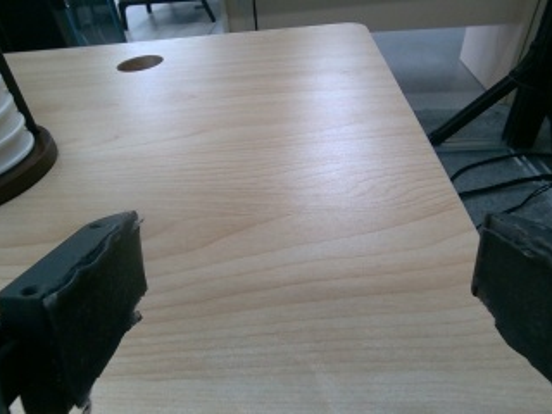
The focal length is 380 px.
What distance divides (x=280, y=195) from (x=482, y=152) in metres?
1.436

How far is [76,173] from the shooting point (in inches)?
9.58

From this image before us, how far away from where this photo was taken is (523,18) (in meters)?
1.448

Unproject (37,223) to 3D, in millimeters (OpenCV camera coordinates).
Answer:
(-133, 9, 207)

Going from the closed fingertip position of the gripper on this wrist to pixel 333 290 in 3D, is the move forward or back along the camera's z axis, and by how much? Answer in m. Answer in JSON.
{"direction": "forward", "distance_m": 0.042}

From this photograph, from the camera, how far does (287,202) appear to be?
0.658 ft

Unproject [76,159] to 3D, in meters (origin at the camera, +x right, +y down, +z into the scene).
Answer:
(-0.137, -0.033, 0.257)

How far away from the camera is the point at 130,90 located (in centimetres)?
34.7

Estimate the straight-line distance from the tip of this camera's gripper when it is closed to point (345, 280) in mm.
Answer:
56

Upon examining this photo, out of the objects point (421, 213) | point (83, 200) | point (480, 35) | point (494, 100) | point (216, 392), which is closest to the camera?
point (216, 392)

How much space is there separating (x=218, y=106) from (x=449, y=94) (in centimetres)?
176.7

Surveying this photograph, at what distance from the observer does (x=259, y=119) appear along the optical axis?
276 mm

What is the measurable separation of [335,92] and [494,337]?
0.222 m

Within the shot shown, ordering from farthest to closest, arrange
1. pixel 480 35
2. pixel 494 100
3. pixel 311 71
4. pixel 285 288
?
pixel 480 35 → pixel 494 100 → pixel 311 71 → pixel 285 288

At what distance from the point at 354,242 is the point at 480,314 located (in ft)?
0.191

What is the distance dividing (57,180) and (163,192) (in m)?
0.078

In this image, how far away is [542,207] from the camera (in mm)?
1161

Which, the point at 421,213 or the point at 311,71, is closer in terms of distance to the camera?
the point at 421,213

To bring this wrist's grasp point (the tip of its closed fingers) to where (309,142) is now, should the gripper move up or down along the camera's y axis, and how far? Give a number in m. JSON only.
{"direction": "up", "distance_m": 0.049}

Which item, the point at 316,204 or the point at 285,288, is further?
the point at 316,204

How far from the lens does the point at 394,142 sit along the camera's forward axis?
0.779 feet

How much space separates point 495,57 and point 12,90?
1955 millimetres

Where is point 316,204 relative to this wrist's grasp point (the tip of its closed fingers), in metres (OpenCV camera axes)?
(0.012, -0.008, 0.085)

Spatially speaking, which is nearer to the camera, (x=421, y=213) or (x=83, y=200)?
(x=421, y=213)

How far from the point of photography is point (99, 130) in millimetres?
289

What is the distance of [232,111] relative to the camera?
29.3cm

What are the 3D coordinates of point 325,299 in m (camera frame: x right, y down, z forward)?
(0.020, 0.037, 0.152)
